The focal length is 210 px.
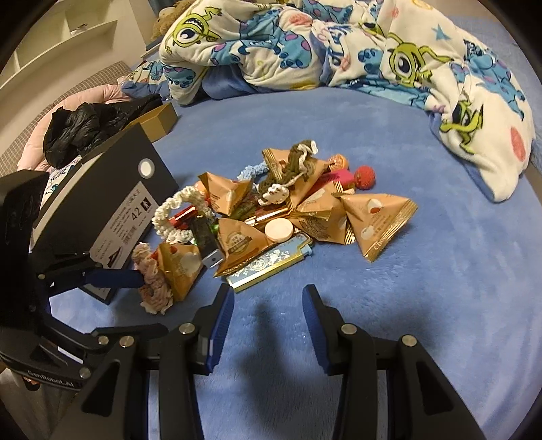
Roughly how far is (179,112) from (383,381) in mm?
967

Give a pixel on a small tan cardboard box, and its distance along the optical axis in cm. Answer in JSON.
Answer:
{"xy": [159, 118], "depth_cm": 50.5}

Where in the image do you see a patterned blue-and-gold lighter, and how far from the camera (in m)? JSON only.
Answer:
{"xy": [271, 264], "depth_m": 0.166}

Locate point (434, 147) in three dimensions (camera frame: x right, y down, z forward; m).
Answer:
(0.247, -0.127, 0.213)

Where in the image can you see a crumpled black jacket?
(88, 125)

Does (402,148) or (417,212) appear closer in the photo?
(417,212)

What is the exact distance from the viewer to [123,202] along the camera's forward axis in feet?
0.679

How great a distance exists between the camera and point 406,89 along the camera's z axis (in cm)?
33.4

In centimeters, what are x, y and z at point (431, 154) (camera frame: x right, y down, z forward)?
(22.7, -10.9, 20.5)

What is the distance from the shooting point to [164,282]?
16.7cm

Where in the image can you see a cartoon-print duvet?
(339,44)

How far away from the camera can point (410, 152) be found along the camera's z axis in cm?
22.0

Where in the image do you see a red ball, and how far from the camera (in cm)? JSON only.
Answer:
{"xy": [365, 177], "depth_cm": 19.0}

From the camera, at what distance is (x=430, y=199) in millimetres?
166

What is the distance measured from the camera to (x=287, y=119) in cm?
35.8

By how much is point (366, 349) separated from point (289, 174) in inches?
5.56

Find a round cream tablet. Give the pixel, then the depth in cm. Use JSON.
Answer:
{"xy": [278, 231], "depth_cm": 17.8}

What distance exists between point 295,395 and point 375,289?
96 mm

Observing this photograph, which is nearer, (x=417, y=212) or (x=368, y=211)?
(x=368, y=211)

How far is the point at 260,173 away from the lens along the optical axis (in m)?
0.258

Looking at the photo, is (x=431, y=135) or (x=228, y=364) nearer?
(x=228, y=364)

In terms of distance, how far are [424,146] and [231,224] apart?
0.292m

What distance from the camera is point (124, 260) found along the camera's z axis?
217mm
